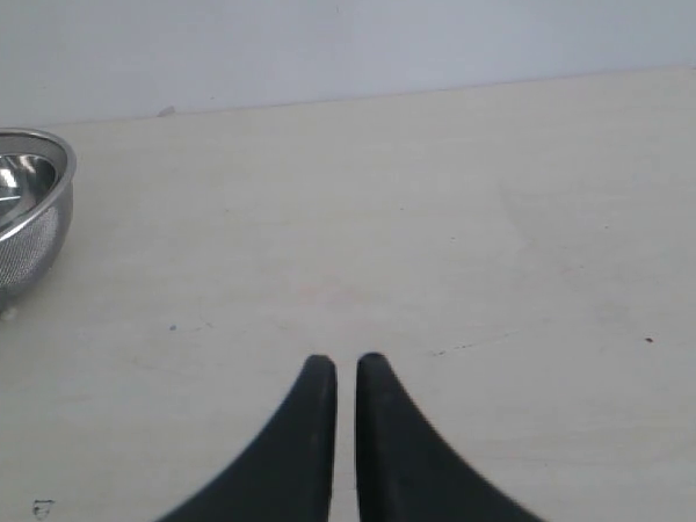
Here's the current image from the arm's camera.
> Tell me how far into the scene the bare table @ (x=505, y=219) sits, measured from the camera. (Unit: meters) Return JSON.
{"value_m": 0.448}
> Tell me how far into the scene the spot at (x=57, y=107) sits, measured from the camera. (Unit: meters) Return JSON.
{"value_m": 0.671}
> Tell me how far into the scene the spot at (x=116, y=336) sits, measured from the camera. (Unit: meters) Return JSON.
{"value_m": 0.388}
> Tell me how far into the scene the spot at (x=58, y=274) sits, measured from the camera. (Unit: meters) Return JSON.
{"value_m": 0.452}
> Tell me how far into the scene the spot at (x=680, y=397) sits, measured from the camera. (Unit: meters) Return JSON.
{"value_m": 0.306}
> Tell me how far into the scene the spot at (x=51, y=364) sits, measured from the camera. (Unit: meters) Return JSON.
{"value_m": 0.374}
